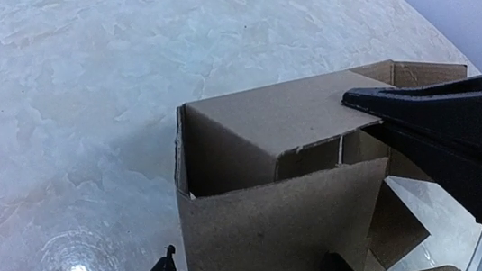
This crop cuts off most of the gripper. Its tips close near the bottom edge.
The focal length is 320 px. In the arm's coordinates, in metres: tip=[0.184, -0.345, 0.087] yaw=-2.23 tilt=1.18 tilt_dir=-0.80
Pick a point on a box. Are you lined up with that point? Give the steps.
Box: pixel (261, 205)
Spot straight below the gripper: (250, 269)
Gap right in the picture ≈ -0.007 m, after correcting for the viewing angle (in raw pixels, the point is right of the landing spot)
Gap up in the picture ≈ 0.009 m
Picture right, in the arm's axes = (cos(yaw), sin(yaw)) = (cos(-2.23), sin(-2.23)) = (-0.612, -0.790)
Picture up, in the arm's axes = (-sin(yaw), cos(yaw)) = (0.790, -0.612)
Move = gap right × picture right + gap up × picture up = -0.007 × (-0.612, -0.790) + 0.009 × (0.790, -0.612) = (0.011, 0.000) m
Goal = tip + move = (0.184, -0.345) + (0.011, 0.000) = (0.195, -0.345) m
Distance to move = √(0.011² + 0.000²) = 0.011 m
Lined up (within 0.02 m)? 0.011 < 0.02, so yes
